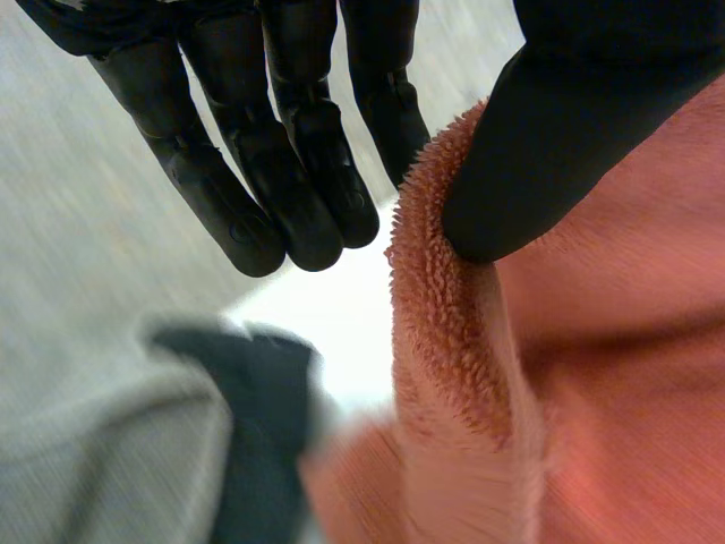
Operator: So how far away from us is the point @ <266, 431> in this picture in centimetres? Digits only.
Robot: 26.7
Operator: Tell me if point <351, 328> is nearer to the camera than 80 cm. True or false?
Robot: True.
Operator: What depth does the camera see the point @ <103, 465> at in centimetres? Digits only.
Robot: 22.8
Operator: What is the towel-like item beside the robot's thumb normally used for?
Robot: Drying or wiping things
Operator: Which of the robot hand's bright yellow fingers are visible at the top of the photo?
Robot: The robot hand's fingers at the top are black, not bright yellow.
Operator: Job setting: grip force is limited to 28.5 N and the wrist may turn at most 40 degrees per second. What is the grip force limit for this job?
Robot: 28.5 N
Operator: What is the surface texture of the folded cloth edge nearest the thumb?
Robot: It is fuzzy, with a short, tufted pile.
